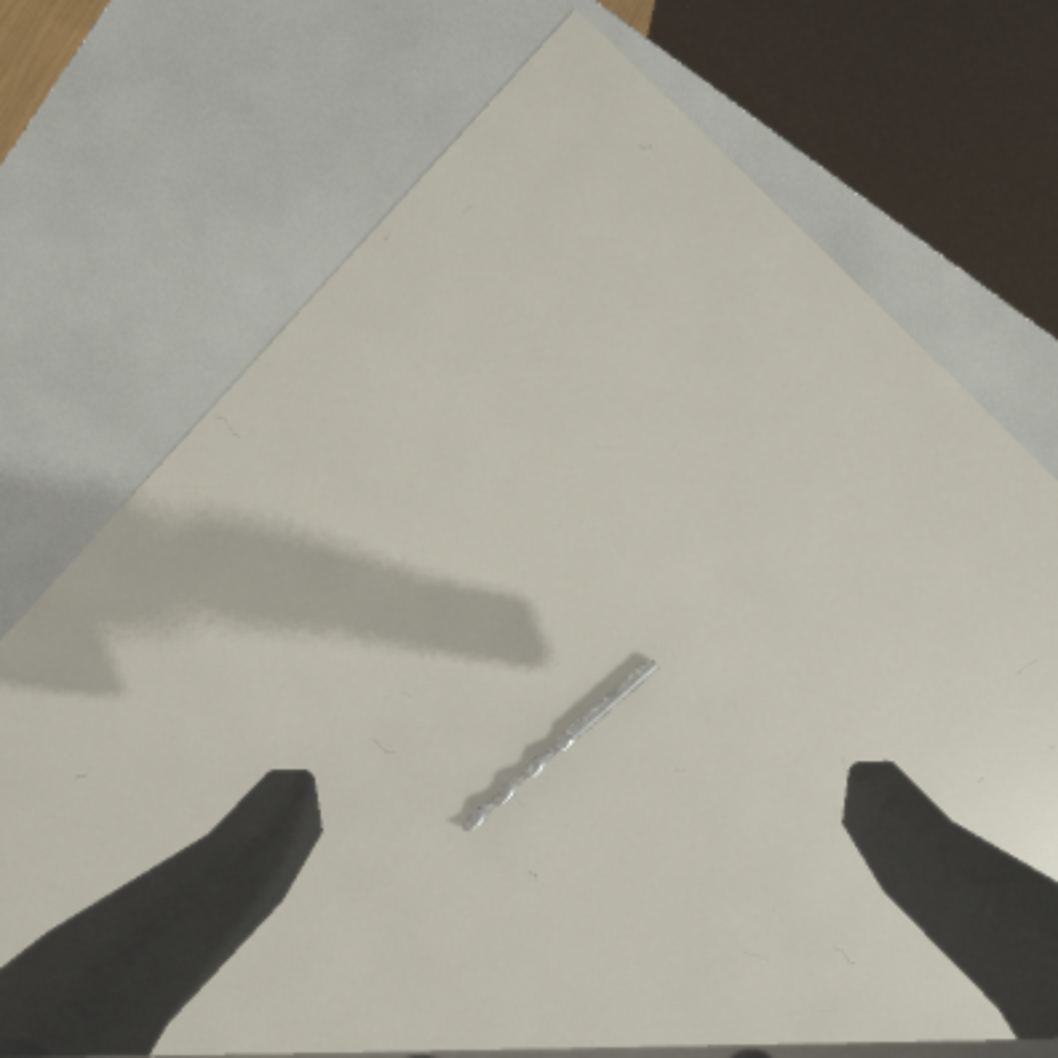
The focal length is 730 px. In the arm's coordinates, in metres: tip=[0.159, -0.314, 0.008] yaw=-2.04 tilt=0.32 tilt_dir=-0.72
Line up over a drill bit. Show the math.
Drill bit: at (565, 741)
Where the gripper would land: (566, 750)
Error right in the image ~ 0.000 m
Error up in the image ~ 0.003 m
Image right, in the arm's axes = (cos(yaw), sin(yaw)) = (cos(-2.04), sin(-2.04)) = (-0.452, -0.892)
Image up, in the arm's axes = (-sin(yaw), cos(yaw)) = (0.892, -0.452)
Move = error right * image right + error up * image up = 0.000 * (-0.452, -0.892) + 0.003 * (0.892, -0.452) = (0.003, -0.001) m
New position = tip + move = (0.159, -0.314) + (0.003, -0.001) = (0.162, -0.315) m
Distance to move = sqrt(0.003**2 + (-0.001)**2) = 0.003 m
Lined up before the move (within 0.02 m)? 0.003 < 0.02, so yes
